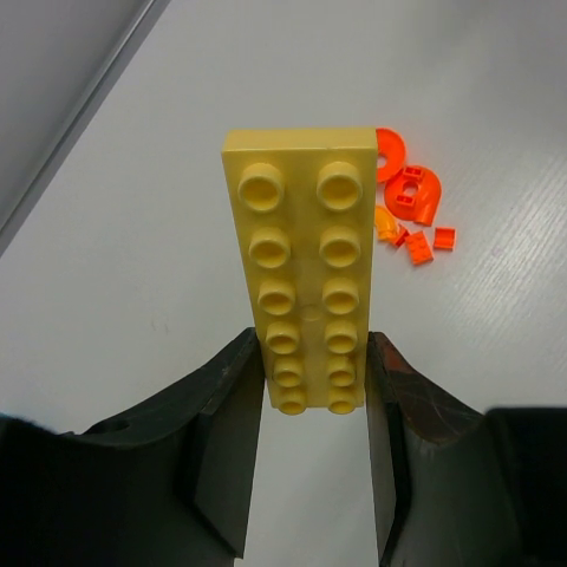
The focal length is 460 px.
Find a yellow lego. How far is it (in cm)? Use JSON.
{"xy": [300, 183], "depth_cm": 9.8}
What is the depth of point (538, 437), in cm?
3.3
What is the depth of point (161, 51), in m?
0.485
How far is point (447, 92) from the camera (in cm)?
38.5
